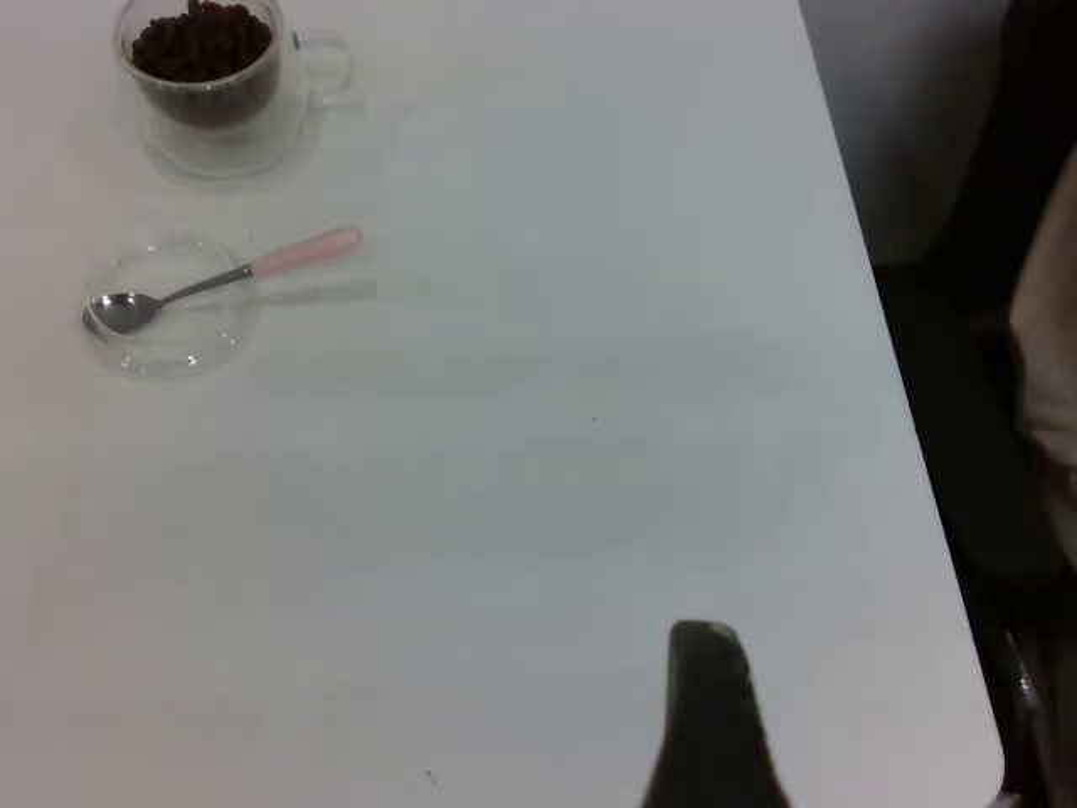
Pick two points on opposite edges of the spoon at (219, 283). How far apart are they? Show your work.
True size ≈ 14.8 cm
Edge pixels: (83, 323), (358, 244)
Size in the image = √((358 − 83)² + (323 − 244)²) = 286 px
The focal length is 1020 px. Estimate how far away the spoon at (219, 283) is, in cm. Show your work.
Distance from the camera = focal length × true size / size in the image = 1020 × 14.8 / 286 = 52.8 cm
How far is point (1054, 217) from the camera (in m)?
0.71
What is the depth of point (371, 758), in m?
0.44
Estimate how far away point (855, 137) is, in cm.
100.6
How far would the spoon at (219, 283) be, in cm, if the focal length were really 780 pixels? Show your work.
Distance from the camera = focal length × true size / size in the image = 780 × 14.8 / 286 = 40.4 cm
